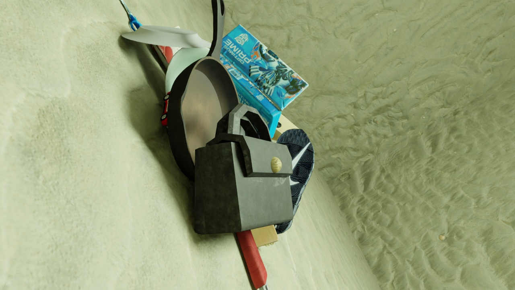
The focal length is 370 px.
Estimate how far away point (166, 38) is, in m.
0.709
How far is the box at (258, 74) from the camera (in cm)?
82.6
